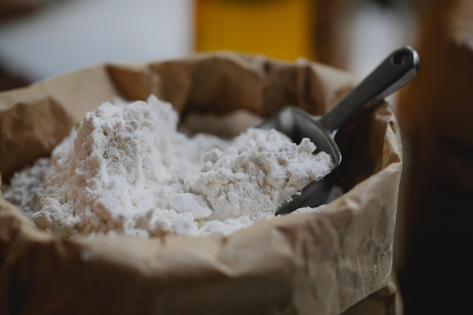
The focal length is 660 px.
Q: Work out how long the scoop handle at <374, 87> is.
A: about 96 mm
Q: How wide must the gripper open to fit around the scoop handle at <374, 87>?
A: about 22 mm
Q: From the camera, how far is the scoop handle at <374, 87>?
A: about 543 mm
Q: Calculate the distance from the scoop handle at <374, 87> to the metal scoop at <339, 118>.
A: about 38 mm
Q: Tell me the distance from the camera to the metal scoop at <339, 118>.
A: about 555 mm
